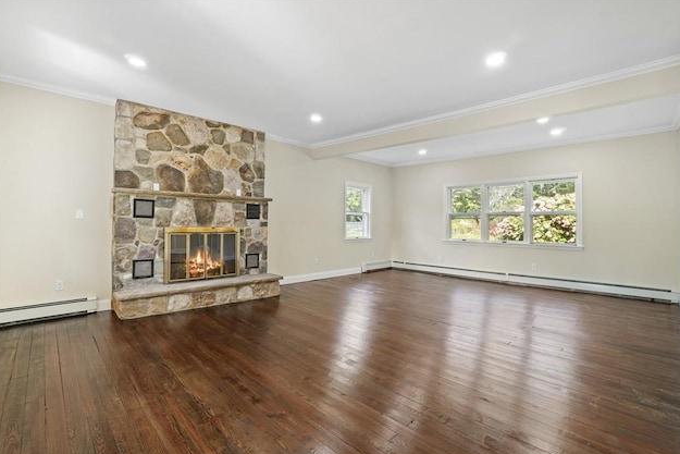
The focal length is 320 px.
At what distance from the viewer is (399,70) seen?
3341 millimetres

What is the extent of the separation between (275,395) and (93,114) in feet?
14.2

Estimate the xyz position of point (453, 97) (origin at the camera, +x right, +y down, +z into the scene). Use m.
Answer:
(1.42, -1.62, 3.99)

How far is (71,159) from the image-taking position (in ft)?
13.2

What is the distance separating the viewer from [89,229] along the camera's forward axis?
13.7ft

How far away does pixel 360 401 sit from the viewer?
216cm

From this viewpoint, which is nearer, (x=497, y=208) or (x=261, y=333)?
(x=261, y=333)

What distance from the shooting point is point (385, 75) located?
11.4 feet

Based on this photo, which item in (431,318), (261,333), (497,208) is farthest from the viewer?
(497,208)

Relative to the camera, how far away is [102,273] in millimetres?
4253

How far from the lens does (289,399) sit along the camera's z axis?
2.18 metres

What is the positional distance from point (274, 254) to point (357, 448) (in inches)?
181

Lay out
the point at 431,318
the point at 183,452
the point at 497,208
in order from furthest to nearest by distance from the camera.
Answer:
the point at 497,208, the point at 431,318, the point at 183,452

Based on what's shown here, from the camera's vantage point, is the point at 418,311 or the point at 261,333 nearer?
the point at 261,333

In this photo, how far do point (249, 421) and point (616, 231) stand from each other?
6561 millimetres

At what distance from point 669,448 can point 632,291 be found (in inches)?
189

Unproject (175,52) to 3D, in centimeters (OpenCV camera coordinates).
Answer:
(-156, -165, 303)

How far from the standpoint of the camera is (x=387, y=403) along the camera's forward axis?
83.9 inches

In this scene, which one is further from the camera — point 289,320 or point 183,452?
point 289,320

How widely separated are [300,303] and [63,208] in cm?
328

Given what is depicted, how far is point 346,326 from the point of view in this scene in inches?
148

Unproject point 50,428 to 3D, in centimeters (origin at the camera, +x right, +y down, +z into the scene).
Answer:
(-168, 117, 185)

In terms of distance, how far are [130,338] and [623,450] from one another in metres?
4.01
